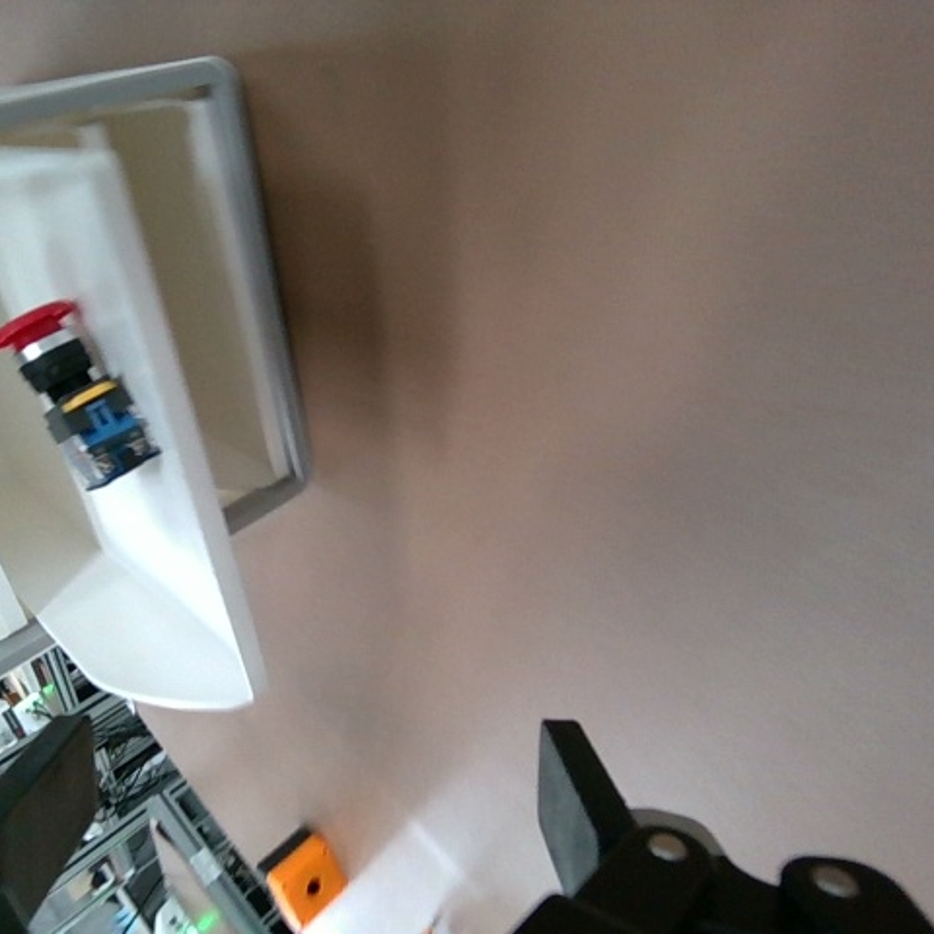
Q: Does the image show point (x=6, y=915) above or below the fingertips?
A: below
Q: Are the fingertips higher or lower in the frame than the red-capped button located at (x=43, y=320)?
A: lower
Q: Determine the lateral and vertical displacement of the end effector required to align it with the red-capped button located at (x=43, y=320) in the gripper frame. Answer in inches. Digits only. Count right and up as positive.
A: -5.1, 4.5
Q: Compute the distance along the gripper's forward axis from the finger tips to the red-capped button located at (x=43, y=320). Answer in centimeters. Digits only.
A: 17.1
